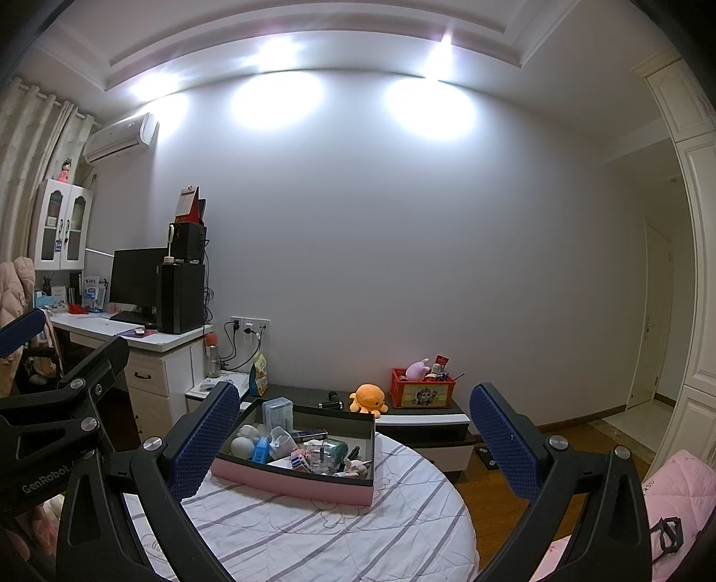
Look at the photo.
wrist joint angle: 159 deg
How far does the camera sit from the surface at column 439, row 183? Answer: about 152 centimetres
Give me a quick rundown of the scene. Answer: It's a room with a plain light wall lit by ceiling spotlights, with a computer desk on the left and a low cabinet holding an orange plush toy against the wall. In front is a table with a striped white cloth and an open box of assorted small items. White cabinetry and a doorway are on the right.
How far does the table located at column 358, row 537 sit from the surface at column 425, row 402? Answer: about 119 centimetres
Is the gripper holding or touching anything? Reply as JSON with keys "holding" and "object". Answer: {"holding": false, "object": null}
What's the distance from my viewpoint to the table located at column 358, row 537? Answer: about 28 centimetres
From the camera, how far is the surface at column 466, row 307? Answer: about 158 centimetres
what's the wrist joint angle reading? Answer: The wrist joint angle reads 159 degrees.
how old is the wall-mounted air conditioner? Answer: Can't tell from a photo.
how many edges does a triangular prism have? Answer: A triangular prism has 9 edges.
